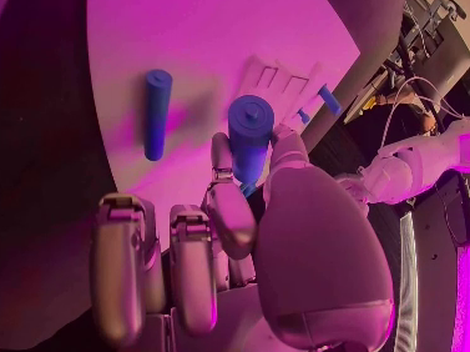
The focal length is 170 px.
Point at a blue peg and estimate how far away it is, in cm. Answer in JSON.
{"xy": [156, 111], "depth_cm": 7.8}
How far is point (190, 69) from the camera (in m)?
0.090
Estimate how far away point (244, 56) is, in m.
0.111
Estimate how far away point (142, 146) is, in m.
0.105
